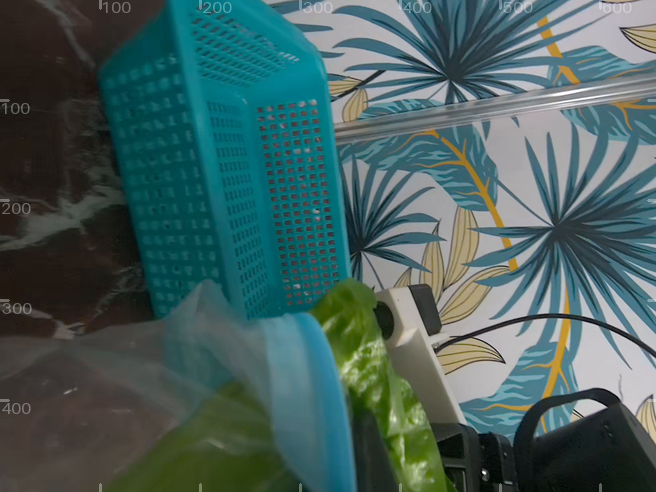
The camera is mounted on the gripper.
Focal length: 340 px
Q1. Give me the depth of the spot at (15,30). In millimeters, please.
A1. 214 millimeters

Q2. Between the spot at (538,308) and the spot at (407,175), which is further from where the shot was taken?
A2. The spot at (407,175)

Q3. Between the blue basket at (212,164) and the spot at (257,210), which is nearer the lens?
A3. The blue basket at (212,164)

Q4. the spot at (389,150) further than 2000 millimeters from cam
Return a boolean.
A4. False

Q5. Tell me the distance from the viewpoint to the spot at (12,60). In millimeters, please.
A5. 212 millimeters

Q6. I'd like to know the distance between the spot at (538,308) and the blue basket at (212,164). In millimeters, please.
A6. 671 millimeters

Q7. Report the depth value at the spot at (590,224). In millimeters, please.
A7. 633 millimeters

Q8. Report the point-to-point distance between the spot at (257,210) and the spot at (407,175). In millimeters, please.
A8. 441 millimeters

